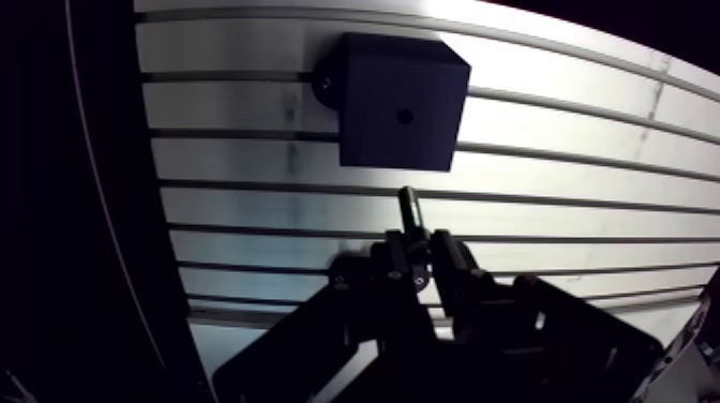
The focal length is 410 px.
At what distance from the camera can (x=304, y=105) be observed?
12.30 inches

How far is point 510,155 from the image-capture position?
1.127ft

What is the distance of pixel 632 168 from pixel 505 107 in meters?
0.180

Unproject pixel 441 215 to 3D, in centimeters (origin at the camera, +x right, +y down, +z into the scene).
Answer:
(9.1, 1.0, 37.8)

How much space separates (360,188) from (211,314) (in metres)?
0.236

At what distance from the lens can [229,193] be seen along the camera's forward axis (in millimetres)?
356

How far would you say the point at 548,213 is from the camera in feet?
1.255

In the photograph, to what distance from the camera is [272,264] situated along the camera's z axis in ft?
1.333

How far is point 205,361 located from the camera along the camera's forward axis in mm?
492

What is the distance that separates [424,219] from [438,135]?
0.457 feet

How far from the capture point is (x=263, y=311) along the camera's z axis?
45.0 centimetres

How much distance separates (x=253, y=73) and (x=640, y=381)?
304 mm

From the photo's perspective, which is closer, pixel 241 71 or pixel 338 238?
pixel 241 71

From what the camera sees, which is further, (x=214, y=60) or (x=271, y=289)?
(x=271, y=289)

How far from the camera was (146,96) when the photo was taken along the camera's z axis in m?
0.299

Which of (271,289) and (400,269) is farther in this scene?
(271,289)

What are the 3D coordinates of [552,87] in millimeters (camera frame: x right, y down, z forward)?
(175, -100, 304)

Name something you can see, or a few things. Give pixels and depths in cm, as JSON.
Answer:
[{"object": "bolt", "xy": [409, 209], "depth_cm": 19.6}, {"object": "dark block", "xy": [403, 101], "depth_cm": 24.0}]
